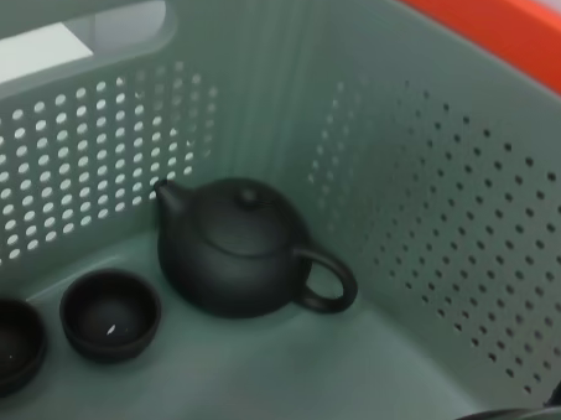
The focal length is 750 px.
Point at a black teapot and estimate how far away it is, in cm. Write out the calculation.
Location: (237, 250)
Edges: (255, 181), (257, 314)
Size in pixels = sqrt((257 - 255)^2 + (314 - 181)^2) = 133 px
True size: about 7.0 cm
Depth = focal length * true size / size in pixels = 750 * 7.0 / 133 = 39.5 cm
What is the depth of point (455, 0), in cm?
29.5
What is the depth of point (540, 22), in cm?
27.3
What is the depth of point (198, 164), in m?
0.404
